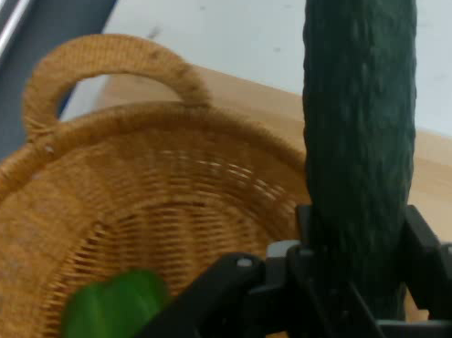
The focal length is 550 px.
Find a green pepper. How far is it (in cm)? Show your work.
Position in the image: (104, 315)
Endpoints: (61, 332), (169, 296)
Span in pixels = sqrt((169 - 61)^2 + (332 - 296)^2) = 114 px
True span ≈ 6.2 cm
Distance from the camera = focal length * true span / span in pixels = 550 * 6.2 / 114 = 29.9 cm
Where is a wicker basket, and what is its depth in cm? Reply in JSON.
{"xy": [161, 186], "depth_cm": 36.8}
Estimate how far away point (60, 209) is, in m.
0.354
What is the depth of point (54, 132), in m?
0.329
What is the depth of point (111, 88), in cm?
39.0
